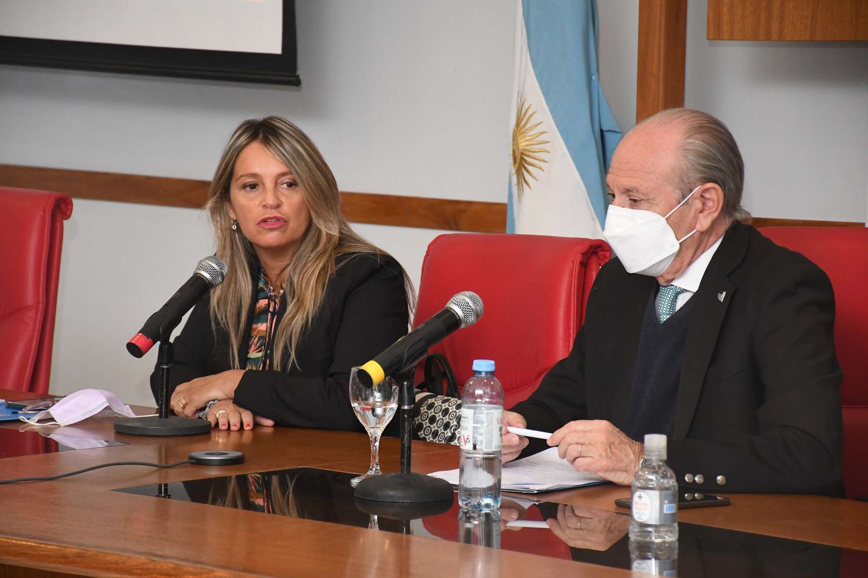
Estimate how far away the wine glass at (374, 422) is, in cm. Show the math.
Endpoints: (356, 367), (356, 487)
Physical span ≈ 17.9 cm
Span in pixels = 487 - 367 = 120 px
Focal length ≈ 4040 px
Depth = focal length * physical span / span in pixels = 4040 * 17.9 / 120 = 602.6 cm
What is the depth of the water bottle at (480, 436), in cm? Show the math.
Endpoints: (484, 359), (478, 511)
Physical span ≈ 21.8 cm
Span in pixels = sqrt((484 - 478)^2 + (511 - 359)^2) = 152 px
Depth = focal length * physical span / span in pixels = 4040 * 21.8 / 152 = 579.4 cm
